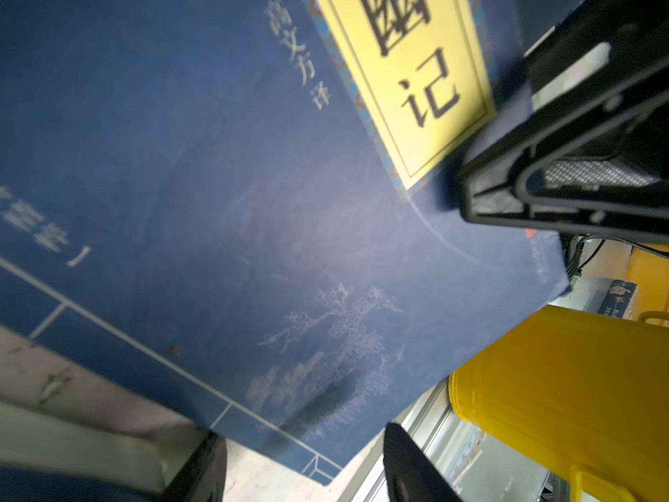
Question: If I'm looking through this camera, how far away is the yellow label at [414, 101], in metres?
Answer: Roughly 0.074 metres

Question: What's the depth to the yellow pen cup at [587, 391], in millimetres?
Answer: Roughly 142 millimetres

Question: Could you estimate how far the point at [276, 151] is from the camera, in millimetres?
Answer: Roughly 65 millimetres

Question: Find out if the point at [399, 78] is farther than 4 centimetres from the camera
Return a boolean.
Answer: True

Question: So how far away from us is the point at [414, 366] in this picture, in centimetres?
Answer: Roughly 11.3 centimetres

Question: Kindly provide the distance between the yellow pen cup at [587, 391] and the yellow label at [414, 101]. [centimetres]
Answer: Roughly 15.3 centimetres

